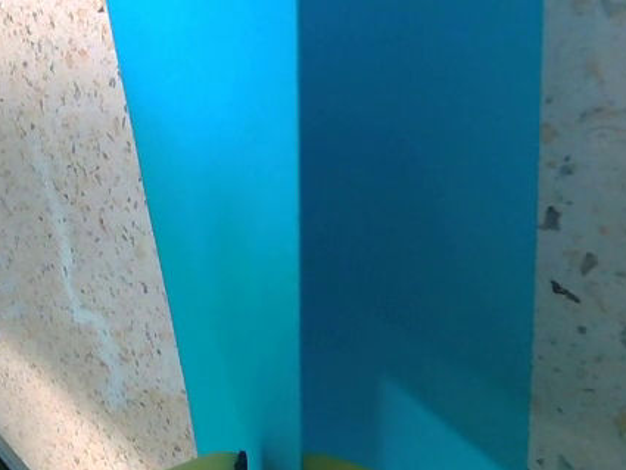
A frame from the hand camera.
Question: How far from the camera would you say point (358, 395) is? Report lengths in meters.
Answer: about 0.089 meters

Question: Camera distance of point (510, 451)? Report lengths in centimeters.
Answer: about 9.3 centimeters

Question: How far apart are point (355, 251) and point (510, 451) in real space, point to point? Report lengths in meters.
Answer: about 0.043 meters

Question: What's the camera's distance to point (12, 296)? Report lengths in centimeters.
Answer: about 26.9 centimeters

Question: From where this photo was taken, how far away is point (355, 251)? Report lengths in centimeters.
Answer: about 7.9 centimeters

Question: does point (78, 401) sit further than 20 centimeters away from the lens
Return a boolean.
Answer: true

